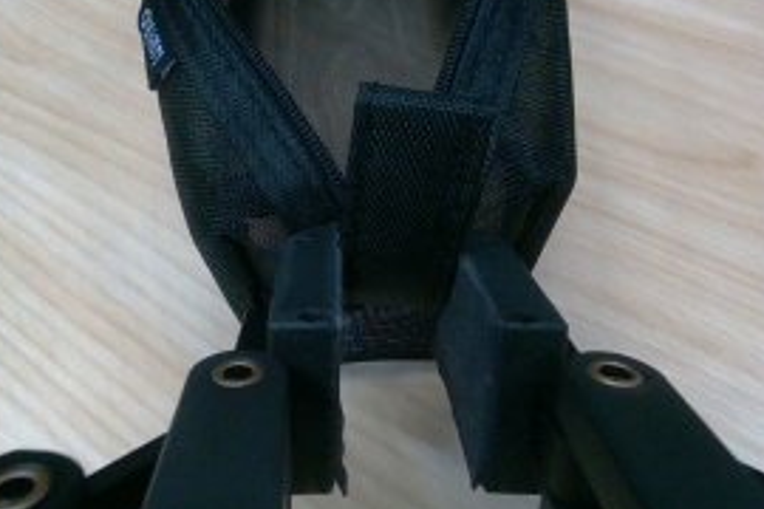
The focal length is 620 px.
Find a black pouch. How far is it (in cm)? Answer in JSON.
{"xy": [357, 52], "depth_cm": 20.9}
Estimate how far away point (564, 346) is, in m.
0.07
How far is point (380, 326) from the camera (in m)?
0.12
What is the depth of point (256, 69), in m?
0.09
